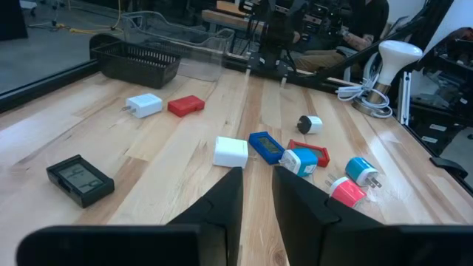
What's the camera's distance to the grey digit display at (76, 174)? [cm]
About 25.0 centimetres.
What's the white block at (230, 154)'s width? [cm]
4.3 centimetres or so.
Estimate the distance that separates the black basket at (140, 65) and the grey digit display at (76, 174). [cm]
Roughly 28.4 centimetres in a straight line.
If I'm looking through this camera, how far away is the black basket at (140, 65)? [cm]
47.0 centimetres from the camera.
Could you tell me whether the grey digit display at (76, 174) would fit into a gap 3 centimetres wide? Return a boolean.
true
